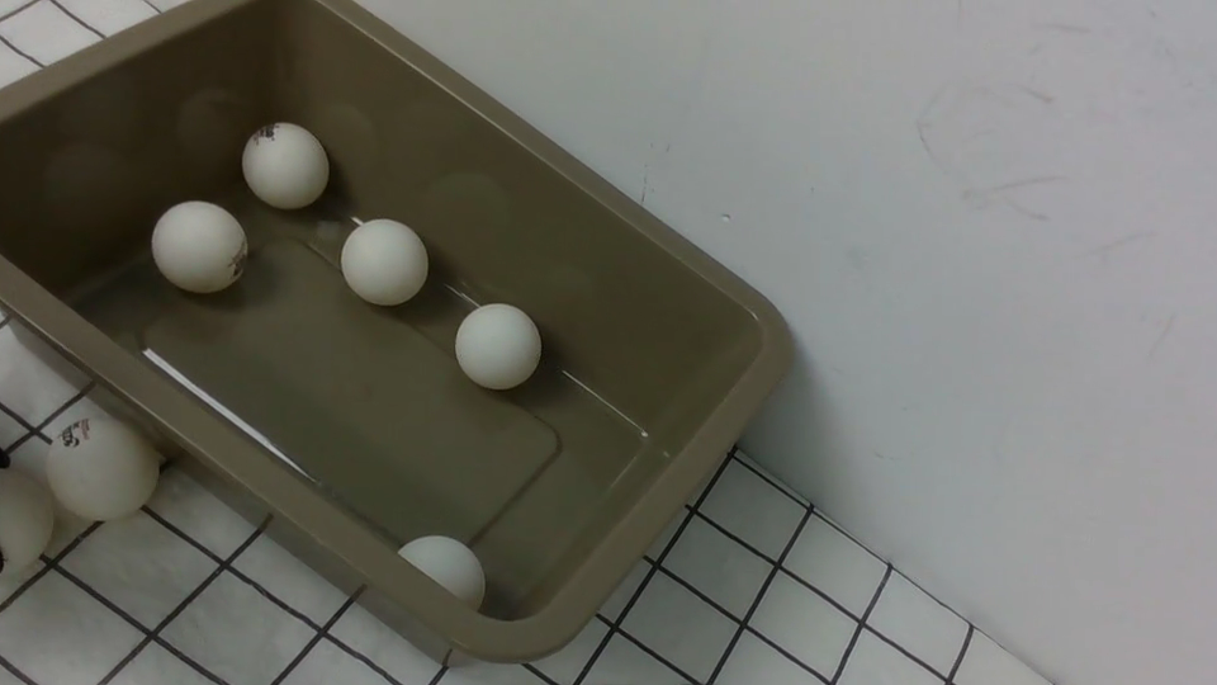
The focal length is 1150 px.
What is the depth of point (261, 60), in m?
0.540
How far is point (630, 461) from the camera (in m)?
0.553
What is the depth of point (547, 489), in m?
0.529
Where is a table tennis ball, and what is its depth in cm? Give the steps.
Position in the image: (199, 241)
Endpoints: (185, 290), (213, 204)
Apparent span = sqrt((213 - 185)^2 + (290 - 204)^2) = 90 px
Actual span: about 4.0 cm
Distance from the camera = focal length * actual span / apparent span = 1150 * 4.0 / 90 = 51.1 cm
